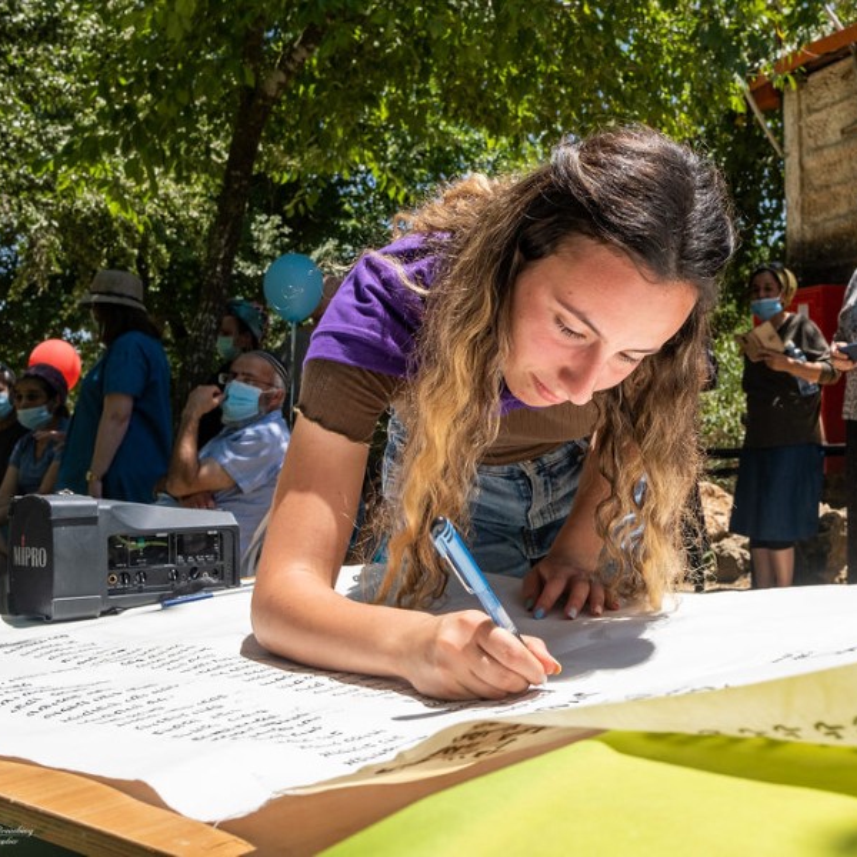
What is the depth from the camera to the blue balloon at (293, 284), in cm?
507.8
